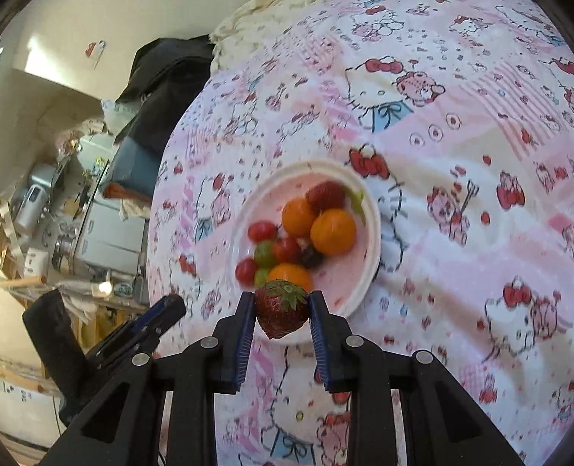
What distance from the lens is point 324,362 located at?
0.238 ft

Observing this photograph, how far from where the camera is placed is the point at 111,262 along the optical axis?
1.958m

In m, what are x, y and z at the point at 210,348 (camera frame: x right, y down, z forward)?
(-0.027, 0.041, 0.072)

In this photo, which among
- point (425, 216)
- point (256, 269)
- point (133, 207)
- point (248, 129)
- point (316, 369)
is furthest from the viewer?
point (133, 207)

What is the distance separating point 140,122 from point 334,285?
74.1cm

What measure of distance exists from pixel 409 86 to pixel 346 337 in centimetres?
25.5

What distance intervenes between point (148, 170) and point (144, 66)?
2.669 ft

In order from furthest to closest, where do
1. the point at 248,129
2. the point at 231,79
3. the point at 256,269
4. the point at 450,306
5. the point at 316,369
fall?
the point at 231,79 > the point at 248,129 > the point at 256,269 > the point at 316,369 > the point at 450,306

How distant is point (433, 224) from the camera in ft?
0.543

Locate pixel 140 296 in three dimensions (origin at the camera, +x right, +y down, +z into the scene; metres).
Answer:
(-1.028, 0.440, 1.366)

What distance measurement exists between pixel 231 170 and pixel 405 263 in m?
0.307

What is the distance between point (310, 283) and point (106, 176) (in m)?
0.575

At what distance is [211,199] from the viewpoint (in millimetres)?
394

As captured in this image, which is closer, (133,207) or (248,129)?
(248,129)

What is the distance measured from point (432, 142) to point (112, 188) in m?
0.648

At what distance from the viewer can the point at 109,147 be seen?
2219 millimetres

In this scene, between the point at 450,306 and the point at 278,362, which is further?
the point at 278,362

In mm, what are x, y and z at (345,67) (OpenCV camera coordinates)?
(87, -241, 271)

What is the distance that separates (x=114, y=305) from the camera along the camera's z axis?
1175 mm

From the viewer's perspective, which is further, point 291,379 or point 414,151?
point 291,379

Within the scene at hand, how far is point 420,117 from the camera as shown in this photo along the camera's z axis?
180 mm

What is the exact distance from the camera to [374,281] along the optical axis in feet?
0.609

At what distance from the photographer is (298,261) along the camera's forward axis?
233mm
